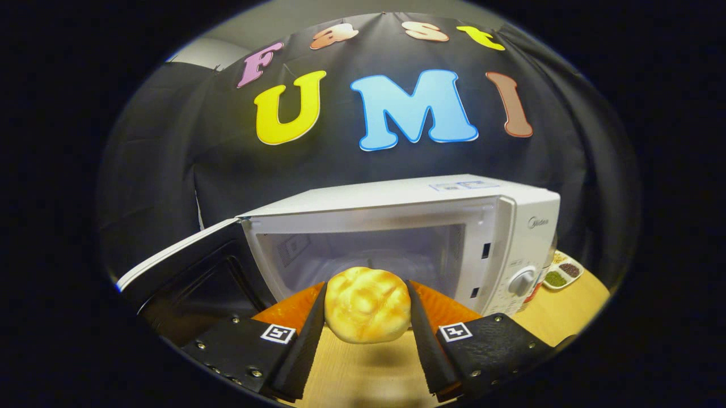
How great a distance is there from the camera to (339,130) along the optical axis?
1.605 ft

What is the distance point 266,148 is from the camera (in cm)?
53.3

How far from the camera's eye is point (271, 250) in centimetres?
24.3

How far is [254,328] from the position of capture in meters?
0.058

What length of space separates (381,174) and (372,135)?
0.129 m

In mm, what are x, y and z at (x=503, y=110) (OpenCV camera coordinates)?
(427, -364, 378)

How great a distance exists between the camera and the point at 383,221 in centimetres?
17.8

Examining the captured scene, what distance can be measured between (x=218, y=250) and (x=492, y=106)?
72.6 cm

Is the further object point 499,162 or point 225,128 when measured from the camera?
point 225,128

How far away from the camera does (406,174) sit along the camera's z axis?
1.619ft

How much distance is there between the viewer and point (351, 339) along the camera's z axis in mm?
91

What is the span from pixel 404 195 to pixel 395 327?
0.160 metres

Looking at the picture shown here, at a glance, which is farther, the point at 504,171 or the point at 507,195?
the point at 504,171

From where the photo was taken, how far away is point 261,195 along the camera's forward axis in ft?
1.909

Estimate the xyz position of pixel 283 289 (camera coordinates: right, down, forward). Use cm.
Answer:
(-13.5, 14.3, 24.9)

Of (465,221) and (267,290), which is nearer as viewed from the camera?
(465,221)

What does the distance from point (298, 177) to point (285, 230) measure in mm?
397
